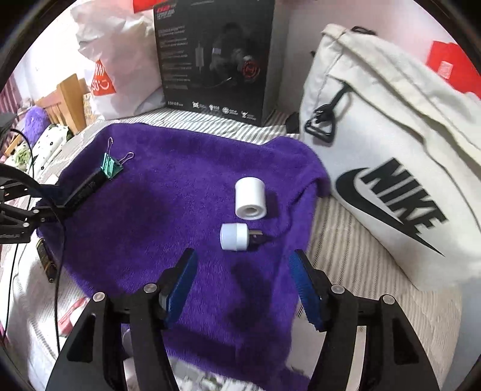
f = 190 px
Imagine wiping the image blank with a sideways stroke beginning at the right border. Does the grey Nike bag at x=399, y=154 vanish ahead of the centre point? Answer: Yes.
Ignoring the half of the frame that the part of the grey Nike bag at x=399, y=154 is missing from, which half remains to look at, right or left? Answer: Right.
